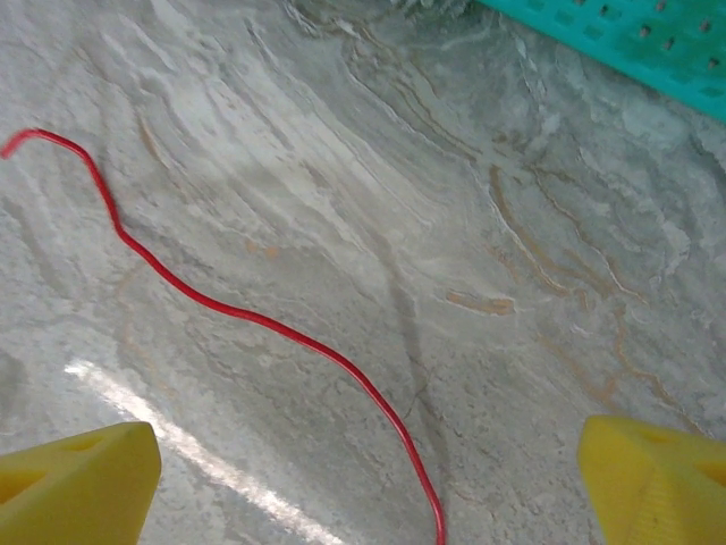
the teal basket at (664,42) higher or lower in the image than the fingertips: higher
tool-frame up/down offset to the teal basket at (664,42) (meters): up by 0.08
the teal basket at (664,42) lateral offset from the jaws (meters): right by 0.11
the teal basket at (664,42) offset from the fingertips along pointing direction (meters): 0.11
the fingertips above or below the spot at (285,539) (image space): above
